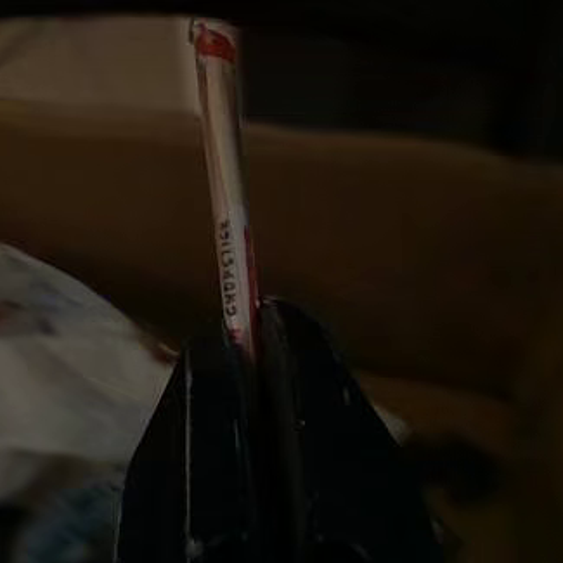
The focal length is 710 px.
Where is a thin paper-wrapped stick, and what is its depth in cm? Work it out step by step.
Position in the image: (226, 189)
Edges: (212, 21), (240, 348)
Size in the image = √((240 − 212)² + (348 − 21)²) = 328 px
Physical size ≈ 4.7 cm
Distance from the camera = focal length × physical size / size in the image = 710 × 4.7 / 328 = 10.2 cm
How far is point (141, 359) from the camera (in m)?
0.34
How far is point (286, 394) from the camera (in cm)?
7.7
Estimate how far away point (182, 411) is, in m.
0.08
